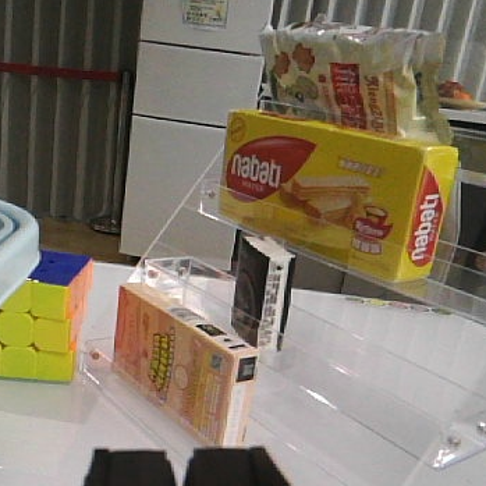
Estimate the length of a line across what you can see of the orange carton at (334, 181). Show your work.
Physical size ~ 9.0 cm
Endpoints: (321, 253), (345, 129)
Apparent size = sqrt((345 - 321)**2 + (253 - 129)**2) = 126 px
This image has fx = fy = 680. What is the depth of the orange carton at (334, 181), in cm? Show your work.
Depth = focal length * physical size / apparent size = 680 * 9.0 / 126 = 48.6 cm
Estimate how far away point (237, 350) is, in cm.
47.5
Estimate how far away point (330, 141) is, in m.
0.490
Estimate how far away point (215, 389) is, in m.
0.486
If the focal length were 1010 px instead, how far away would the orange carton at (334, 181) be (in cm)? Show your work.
Depth = focal length * physical size / apparent size = 1010 * 9.0 / 126 = 72.1 cm
